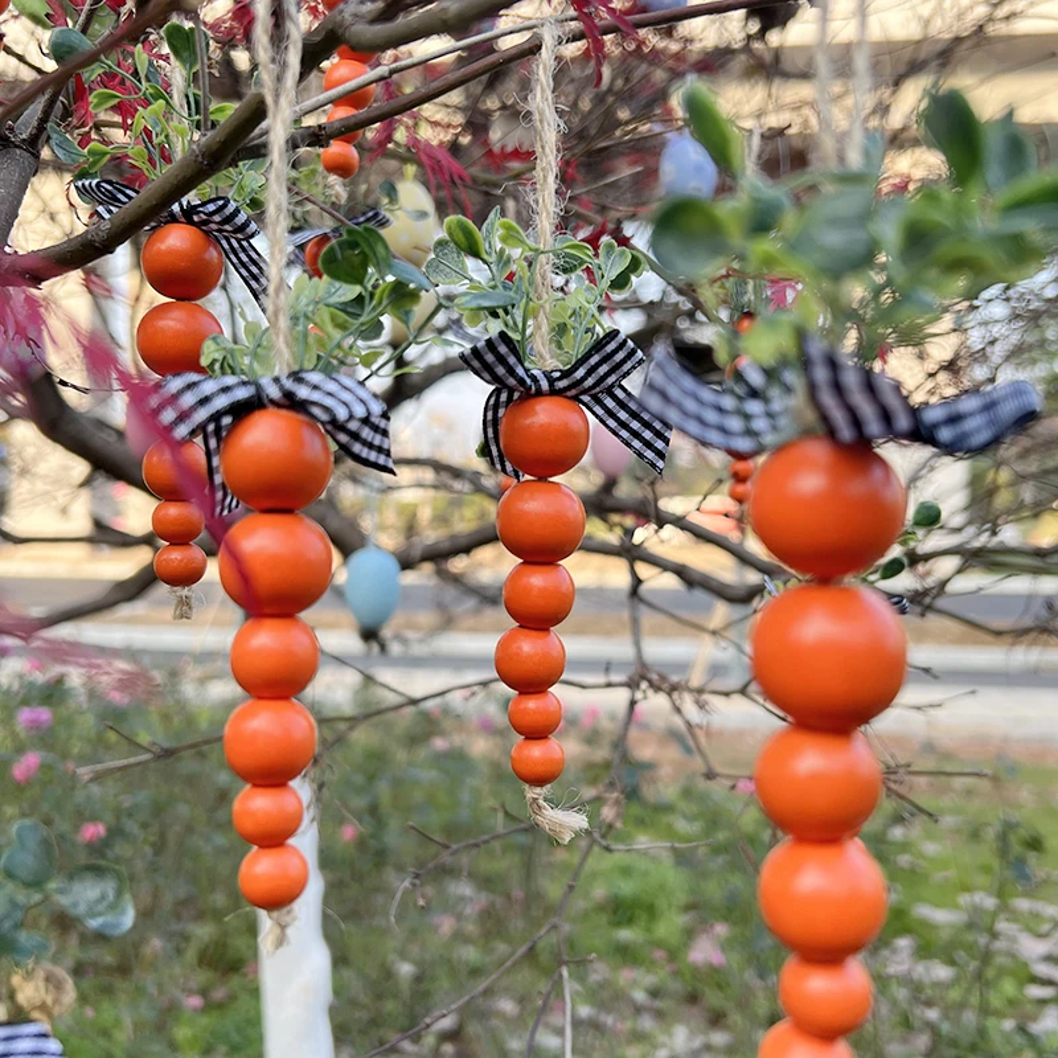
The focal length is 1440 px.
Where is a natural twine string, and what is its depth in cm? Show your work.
Pixel: (545, 357)
Edges: (545, 27), (558, 840)
Apparent span = sqrt((558 - 545)**2 + (840 - 27)**2) = 813 px
True span ~ 15.4 cm
Depth = focal length * true span / apparent span = 1440 * 15.4 / 813 = 27.3 cm
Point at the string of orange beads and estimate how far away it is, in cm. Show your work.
Pixel: (274, 635)
Edges: (270, 909), (278, 409)
Apparent span = sqrt((278 - 270)**2 + (909 - 409)**2) = 500 px
True span ~ 8.2 cm
Depth = focal length * true span / apparent span = 1440 * 8.2 / 500 = 23.6 cm
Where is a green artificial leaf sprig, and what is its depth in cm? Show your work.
Pixel: (513, 279)
Edges: (429, 261), (624, 292)
Apparent span = sqrt((624 - 429)**2 + (292 - 261)**2) = 197 px
True span ~ 4.0 cm
Depth = focal length * true span / apparent span = 1440 * 4.0 / 197 = 29.2 cm
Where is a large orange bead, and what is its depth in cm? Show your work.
Pixel: (827, 507)
Edges: (750, 495), (903, 519)
Apparent span = sqrt((903 - 750)**2 + (519 - 495)**2) = 155 px
True span ~ 2.2 cm
Depth = focal length * true span / apparent span = 1440 * 2.2 / 155 = 20.4 cm
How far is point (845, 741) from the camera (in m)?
0.20
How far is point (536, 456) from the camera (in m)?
0.28
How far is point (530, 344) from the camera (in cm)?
28.5
